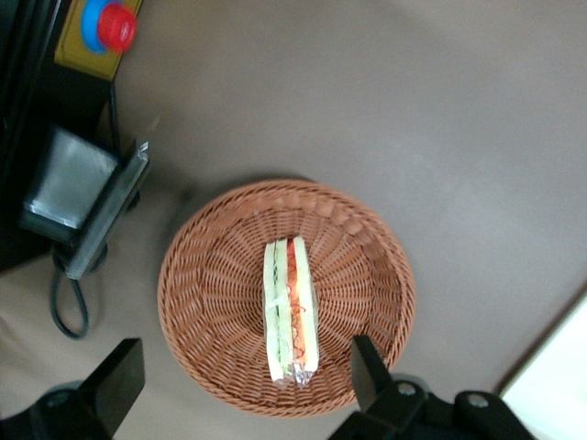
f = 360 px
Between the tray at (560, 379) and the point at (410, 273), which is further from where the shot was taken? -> The tray at (560, 379).
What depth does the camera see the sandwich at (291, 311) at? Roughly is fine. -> About 37 cm.
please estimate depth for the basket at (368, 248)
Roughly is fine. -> About 42 cm.
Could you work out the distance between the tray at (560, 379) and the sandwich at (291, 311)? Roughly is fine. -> About 40 cm.
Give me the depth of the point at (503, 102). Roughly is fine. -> About 41 cm.
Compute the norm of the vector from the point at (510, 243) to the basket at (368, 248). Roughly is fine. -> About 18 cm.
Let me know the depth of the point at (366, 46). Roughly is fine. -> About 40 cm.
